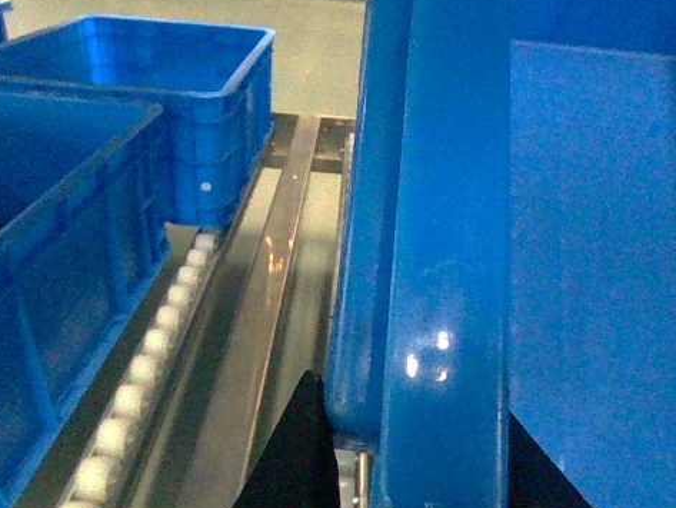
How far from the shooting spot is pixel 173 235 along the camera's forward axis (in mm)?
731

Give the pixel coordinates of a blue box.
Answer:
[5,339]

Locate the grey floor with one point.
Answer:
[305,23]

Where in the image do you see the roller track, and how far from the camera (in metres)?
(132, 397), 0.466 metres

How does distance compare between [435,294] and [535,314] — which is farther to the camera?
[535,314]

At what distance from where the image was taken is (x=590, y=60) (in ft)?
0.915

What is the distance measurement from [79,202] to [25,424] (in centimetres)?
15.9

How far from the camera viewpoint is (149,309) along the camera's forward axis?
0.606 metres

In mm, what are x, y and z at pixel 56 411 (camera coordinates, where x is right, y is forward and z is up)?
(-204, 419, -114)

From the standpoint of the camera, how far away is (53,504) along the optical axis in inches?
16.50

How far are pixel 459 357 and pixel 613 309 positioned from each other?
7.50 inches

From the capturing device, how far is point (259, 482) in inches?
2.89

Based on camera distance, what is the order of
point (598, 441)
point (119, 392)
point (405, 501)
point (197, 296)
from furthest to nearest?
point (197, 296)
point (119, 392)
point (598, 441)
point (405, 501)

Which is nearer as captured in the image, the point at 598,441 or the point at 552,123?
the point at 598,441

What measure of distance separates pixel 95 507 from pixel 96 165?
245 mm

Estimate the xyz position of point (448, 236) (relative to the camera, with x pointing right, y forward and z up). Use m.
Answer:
(0.014, 0.075, 0.002)

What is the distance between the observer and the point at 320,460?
8.3 centimetres

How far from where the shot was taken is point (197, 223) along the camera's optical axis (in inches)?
26.95

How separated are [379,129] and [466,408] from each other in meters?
0.050

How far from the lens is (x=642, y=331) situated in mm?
229
